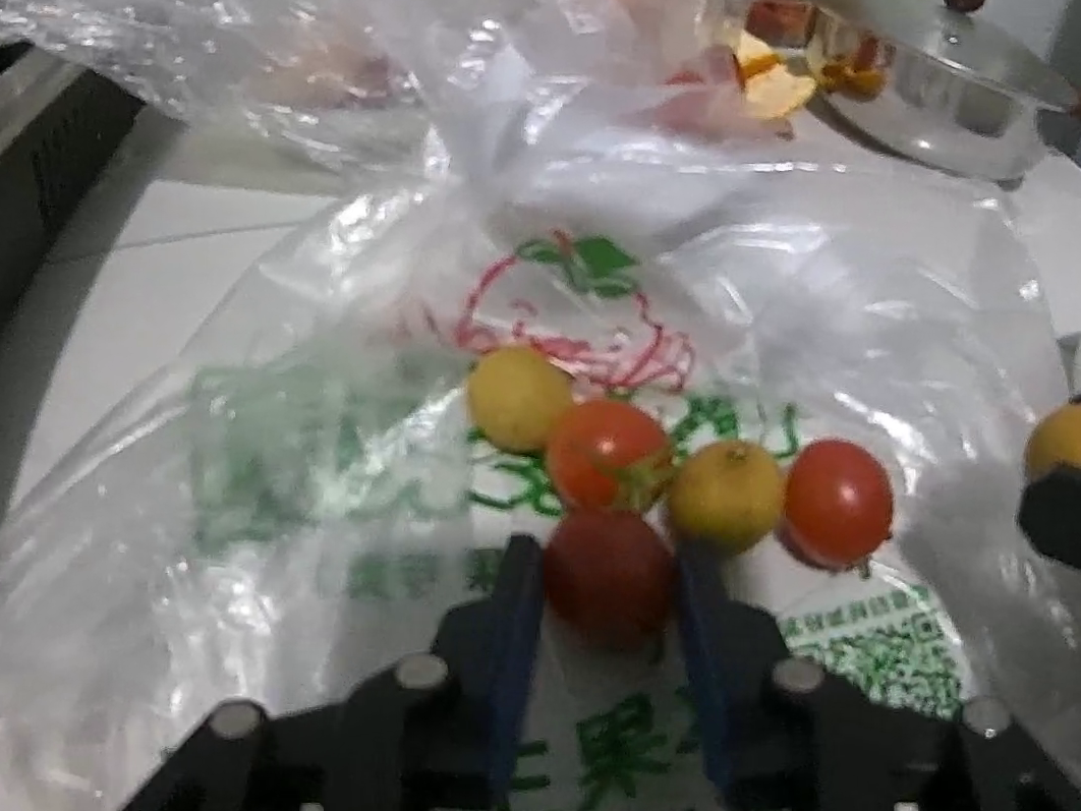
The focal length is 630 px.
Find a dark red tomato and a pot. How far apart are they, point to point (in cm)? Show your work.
Dark red tomato: pixel (606, 564), depth ≈ 11.3 cm
Pot: pixel (933, 81), depth ≈ 23.5 cm
Gap across the image ≈ 23.7 cm
Depth gap = 23.5 - 11.3 = 12.2 cm
Total distance = sqrt(gap across the image^2 + depth gap^2) = sqrt(23.7^2 + 12.2^2) = 26.7 cm
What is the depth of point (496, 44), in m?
0.17
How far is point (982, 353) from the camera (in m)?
0.13
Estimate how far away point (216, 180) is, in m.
0.23
